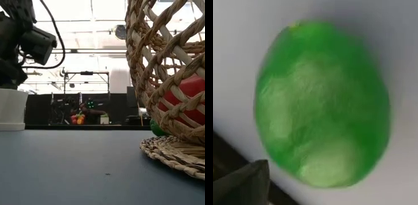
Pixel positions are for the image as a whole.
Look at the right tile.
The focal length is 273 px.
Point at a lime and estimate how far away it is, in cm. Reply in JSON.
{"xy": [321, 102], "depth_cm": 11.1}
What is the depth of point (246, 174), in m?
0.088
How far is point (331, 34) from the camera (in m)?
0.113
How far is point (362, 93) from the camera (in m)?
0.114
